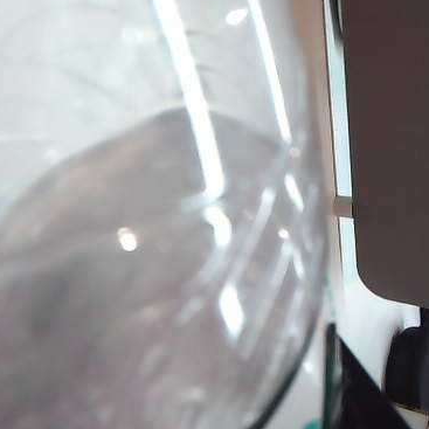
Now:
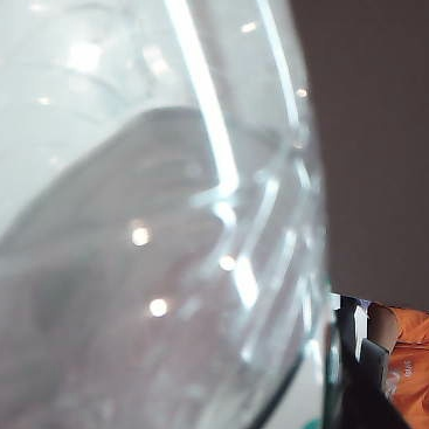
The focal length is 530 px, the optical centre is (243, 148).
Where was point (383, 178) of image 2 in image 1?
out of view
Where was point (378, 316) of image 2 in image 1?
out of view
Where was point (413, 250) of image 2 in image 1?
out of view
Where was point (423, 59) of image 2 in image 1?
out of view
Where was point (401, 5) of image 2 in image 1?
out of view
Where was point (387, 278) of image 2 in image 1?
out of view
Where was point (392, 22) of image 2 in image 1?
out of view
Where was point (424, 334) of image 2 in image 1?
out of view
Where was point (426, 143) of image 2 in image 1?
out of view
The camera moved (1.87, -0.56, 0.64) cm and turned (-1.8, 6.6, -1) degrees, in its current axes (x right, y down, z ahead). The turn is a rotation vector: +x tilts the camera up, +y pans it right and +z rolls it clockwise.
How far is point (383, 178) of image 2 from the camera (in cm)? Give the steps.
In image 1: out of view, so can't triangulate
Depth ≈ 48.8 cm
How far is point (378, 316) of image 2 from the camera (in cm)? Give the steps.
In image 1: out of view, so can't triangulate
Depth ≈ 144.0 cm
